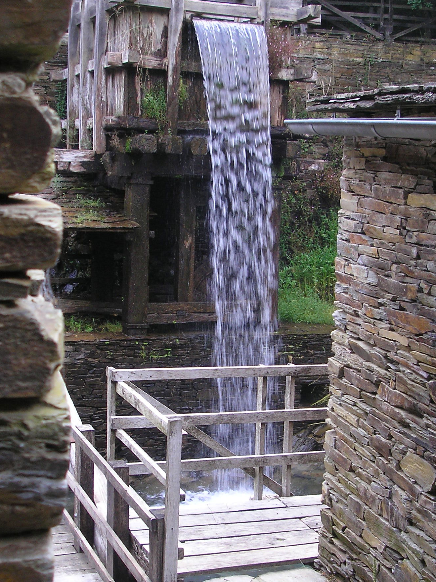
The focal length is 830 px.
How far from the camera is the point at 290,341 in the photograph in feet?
42.7

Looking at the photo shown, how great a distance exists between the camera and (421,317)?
4.32 m

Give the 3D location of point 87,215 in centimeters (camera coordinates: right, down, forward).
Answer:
(-180, -104, 1162)

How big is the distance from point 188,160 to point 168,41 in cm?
161

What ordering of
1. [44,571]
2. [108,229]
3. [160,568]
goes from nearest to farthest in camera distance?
[44,571]
[160,568]
[108,229]

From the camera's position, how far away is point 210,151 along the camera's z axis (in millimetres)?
11936

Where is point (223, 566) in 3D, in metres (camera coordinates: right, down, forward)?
(0.04, 1.77, 5.25)

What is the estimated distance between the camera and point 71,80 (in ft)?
44.2

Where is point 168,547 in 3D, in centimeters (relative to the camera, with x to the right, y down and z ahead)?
(-28, 144, 462)

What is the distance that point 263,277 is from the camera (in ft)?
43.1

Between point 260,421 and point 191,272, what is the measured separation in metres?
6.32

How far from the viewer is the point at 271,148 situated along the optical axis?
1258 centimetres

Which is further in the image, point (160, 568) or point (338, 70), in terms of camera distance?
point (338, 70)

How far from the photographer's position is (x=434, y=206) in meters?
4.21

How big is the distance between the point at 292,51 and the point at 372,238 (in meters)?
10.4

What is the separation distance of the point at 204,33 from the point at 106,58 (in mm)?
1382

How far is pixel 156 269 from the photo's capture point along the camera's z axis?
14426 mm

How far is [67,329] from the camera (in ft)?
39.4

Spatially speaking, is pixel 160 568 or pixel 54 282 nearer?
pixel 160 568

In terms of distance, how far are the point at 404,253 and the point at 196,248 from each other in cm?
1002

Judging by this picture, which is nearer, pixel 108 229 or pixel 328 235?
pixel 108 229

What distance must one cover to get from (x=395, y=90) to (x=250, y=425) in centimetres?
953

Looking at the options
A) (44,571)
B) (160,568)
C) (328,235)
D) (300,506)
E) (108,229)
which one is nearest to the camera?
(44,571)
